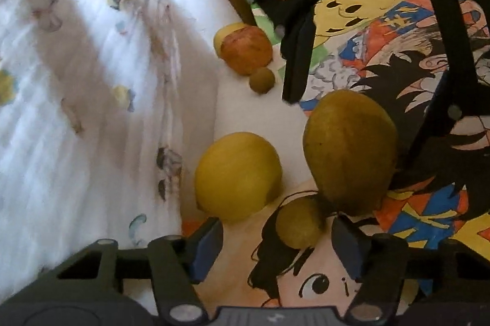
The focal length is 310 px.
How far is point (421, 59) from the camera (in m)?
0.236
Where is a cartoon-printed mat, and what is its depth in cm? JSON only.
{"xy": [481, 235], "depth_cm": 11.7}
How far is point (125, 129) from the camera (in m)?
0.161
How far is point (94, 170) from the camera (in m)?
0.114
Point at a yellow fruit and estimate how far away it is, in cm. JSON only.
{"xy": [237, 181], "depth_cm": 18.6}
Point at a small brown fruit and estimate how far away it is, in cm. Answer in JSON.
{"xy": [301, 221], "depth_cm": 16.2}
